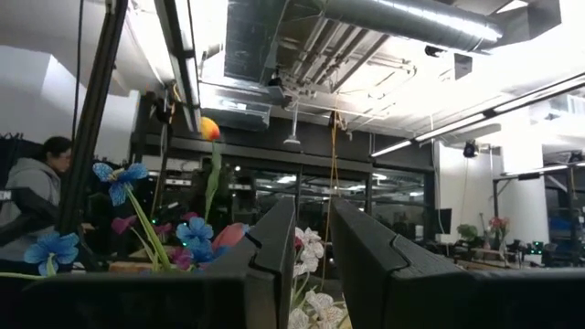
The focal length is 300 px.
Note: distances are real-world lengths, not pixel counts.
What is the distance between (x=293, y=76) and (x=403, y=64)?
50.60 inches

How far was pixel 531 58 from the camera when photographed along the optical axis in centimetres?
272.5

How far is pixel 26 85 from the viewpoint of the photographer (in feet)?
9.68

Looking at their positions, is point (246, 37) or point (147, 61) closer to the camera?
point (246, 37)

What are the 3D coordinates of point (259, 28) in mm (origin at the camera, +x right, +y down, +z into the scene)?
(-246, -1029, 2306)

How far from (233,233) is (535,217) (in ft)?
17.27

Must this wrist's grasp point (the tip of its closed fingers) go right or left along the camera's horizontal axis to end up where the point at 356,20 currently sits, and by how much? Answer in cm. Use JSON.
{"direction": "right", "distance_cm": 44.6}

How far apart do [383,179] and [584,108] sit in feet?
8.93

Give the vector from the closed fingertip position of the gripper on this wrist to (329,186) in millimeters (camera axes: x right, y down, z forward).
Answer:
(633, 405, 4873)

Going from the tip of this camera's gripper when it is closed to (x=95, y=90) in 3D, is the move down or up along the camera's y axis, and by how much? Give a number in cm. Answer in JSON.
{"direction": "up", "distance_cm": 19.7}

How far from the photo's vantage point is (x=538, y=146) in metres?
4.47

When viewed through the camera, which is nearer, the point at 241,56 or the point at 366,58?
the point at 241,56

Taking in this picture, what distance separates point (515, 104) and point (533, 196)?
2.09 m

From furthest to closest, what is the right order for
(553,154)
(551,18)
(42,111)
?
(553,154), (42,111), (551,18)

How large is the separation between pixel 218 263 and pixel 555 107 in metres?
5.09

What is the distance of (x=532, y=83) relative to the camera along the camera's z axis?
308.7 cm

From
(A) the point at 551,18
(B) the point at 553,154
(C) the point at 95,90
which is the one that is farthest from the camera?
(B) the point at 553,154

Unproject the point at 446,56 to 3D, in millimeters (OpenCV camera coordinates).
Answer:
(1586, -1072, 3015)

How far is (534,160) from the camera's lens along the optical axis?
4467 millimetres

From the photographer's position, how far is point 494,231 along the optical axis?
3328 millimetres

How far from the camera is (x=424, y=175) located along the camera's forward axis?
515.7 cm

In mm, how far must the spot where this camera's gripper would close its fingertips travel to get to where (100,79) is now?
841

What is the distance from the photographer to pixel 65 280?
3.5 centimetres

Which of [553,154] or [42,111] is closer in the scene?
[42,111]

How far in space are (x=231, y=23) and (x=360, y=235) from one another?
2.49m

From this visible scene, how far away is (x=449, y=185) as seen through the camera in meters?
4.92

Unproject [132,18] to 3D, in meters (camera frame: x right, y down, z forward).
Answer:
(-1.500, -1.355, 2.805)
